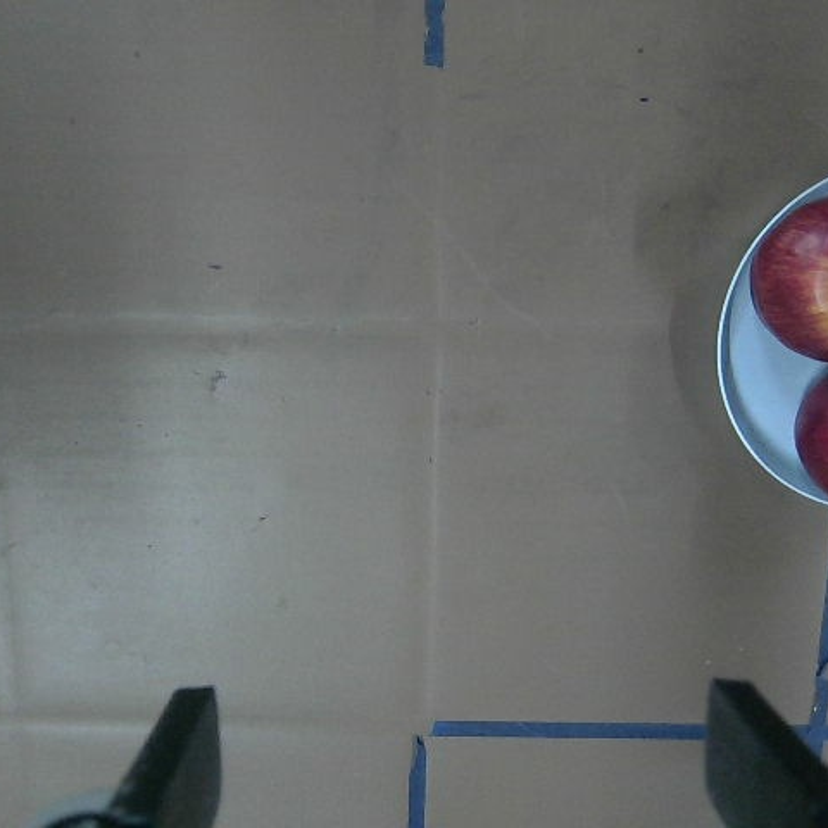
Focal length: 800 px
If this photo were flipped vertically, which side would the plate at pixel 765,378 be on, right or left? Format: JSON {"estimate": "right"}
If a spotlight crossed the photo starting at the left edge, would it light the plate at pixel 765,378 after or before lighting the centre? Format: JSON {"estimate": "after"}
